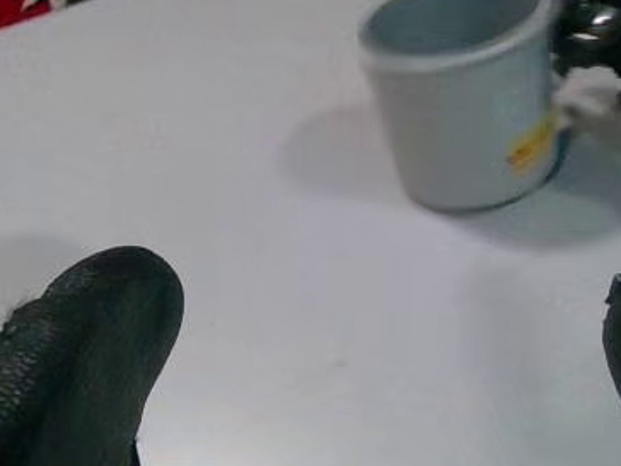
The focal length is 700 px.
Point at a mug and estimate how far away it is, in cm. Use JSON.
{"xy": [464, 84], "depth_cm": 25.8}
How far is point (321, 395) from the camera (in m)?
0.248
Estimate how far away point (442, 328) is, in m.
0.261
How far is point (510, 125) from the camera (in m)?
0.274
